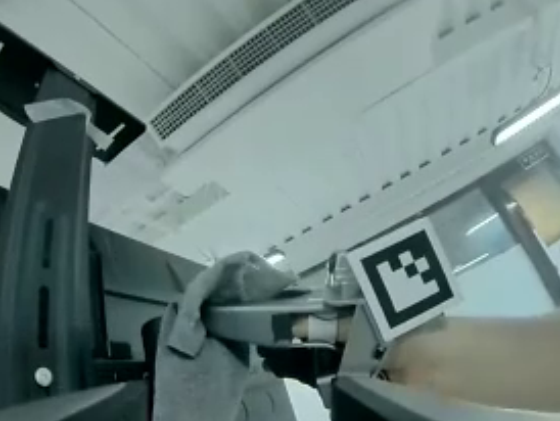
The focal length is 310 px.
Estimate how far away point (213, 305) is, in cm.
25.2
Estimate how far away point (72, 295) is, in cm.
21.5
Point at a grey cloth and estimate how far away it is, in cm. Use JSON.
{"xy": [199, 385], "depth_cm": 21.5}
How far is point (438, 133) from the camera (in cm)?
262.9
